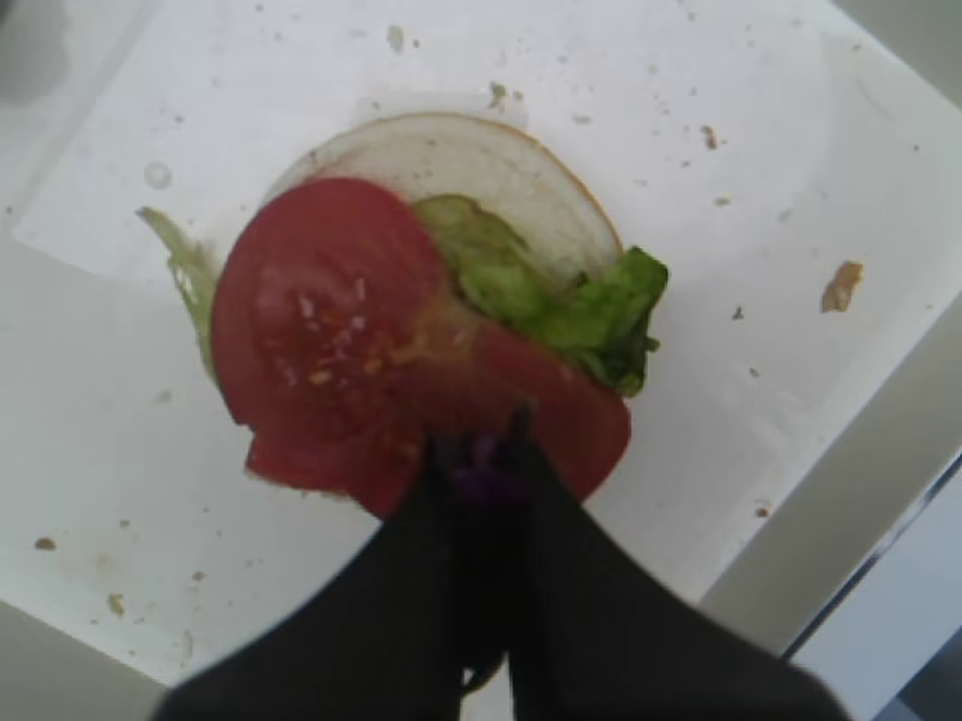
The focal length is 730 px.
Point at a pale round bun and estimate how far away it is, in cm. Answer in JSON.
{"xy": [423, 156], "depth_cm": 15.2}
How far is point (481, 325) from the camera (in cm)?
14.6
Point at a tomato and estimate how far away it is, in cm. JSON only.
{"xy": [349, 349], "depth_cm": 14.5}
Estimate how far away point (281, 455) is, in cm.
14.8
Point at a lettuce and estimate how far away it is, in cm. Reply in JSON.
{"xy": [589, 319], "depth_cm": 14.4}
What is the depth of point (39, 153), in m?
0.16
